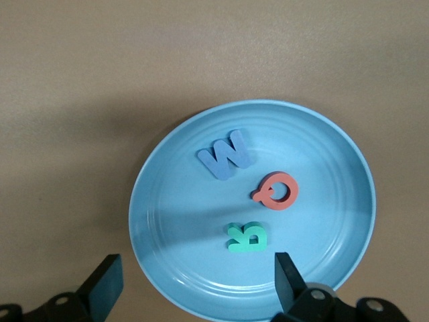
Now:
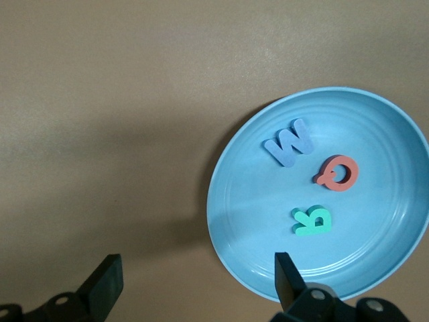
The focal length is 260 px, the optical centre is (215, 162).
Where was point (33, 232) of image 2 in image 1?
out of view
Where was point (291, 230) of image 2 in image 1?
[224, 245]
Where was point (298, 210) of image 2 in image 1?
[233, 225]
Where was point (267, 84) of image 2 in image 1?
[206, 89]
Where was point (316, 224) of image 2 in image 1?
[251, 242]
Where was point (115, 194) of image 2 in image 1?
[38, 191]
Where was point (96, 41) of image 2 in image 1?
[17, 23]
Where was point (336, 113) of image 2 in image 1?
[278, 128]
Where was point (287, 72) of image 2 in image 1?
[228, 78]
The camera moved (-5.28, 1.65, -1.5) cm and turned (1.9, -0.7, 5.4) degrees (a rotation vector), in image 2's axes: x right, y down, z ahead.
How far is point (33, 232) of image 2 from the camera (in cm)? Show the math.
In image 1: out of view, so can't triangulate
Depth by eye ≈ 23.5 cm
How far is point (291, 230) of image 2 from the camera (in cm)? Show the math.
In image 1: (224, 245)
Lens distortion: small
Corrected for the turn = (224, 245) rotated by (-1.9, 0.7, -5.4) degrees = (236, 253)
Shift in x = 236 - 291 = -55 px
Pixels from centre = 236 - 215 = 21 px
Depth = (focal length × move right - pixels from centre × move ahead) / shift = (260 × (-5.28) - 21 × (-1.5)) / (-55) = (-1372.8 - (-31.5)) / (-55) = -1341.3 / (-55) = 24.4 cm
